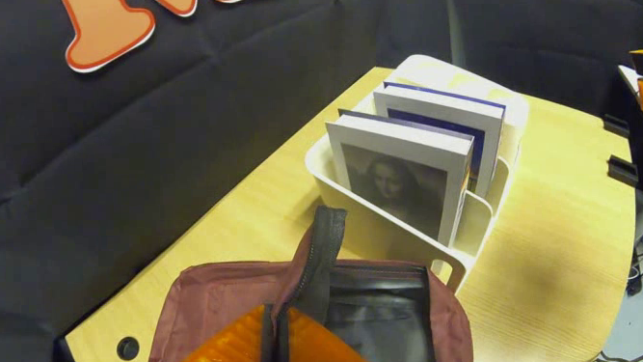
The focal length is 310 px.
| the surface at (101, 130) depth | 31 centimeters |
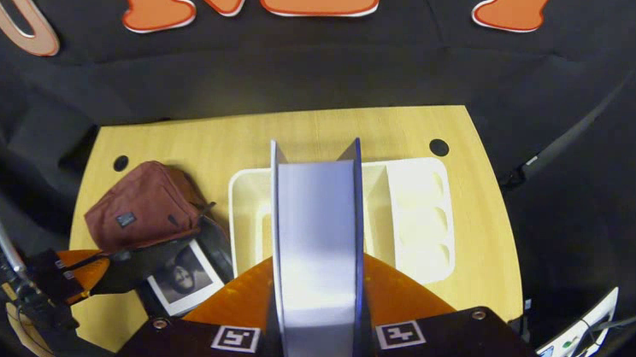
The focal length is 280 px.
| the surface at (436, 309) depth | 9 centimeters |
